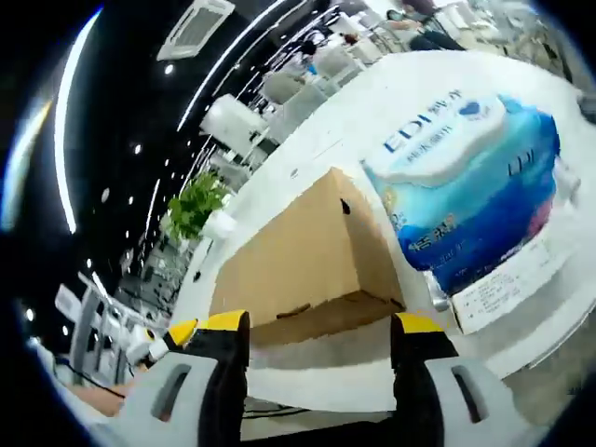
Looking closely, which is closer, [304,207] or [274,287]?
[274,287]

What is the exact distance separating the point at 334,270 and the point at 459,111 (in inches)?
5.34

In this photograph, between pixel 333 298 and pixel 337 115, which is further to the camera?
pixel 337 115

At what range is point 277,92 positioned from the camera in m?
2.115

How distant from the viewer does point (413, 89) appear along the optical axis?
346mm

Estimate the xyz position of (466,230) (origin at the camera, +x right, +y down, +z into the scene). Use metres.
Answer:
(0.084, 0.001, 0.085)

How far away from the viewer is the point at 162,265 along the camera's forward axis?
5189 millimetres

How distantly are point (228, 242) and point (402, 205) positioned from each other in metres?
0.817

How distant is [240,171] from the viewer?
2647 millimetres

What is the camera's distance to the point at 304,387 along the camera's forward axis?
18.5 cm

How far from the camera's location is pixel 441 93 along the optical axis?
26.4cm

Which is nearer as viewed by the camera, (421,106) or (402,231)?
(402,231)

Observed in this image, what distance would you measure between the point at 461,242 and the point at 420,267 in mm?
30

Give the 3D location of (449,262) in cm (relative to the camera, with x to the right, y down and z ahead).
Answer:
(8.6, 2.2, 10.1)

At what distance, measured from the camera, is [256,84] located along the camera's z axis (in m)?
4.752

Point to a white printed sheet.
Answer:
[521,275]

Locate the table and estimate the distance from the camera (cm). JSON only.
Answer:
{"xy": [326, 382], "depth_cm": 17.4}

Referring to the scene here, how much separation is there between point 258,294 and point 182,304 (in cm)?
129.7

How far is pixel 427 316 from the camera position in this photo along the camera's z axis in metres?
0.147
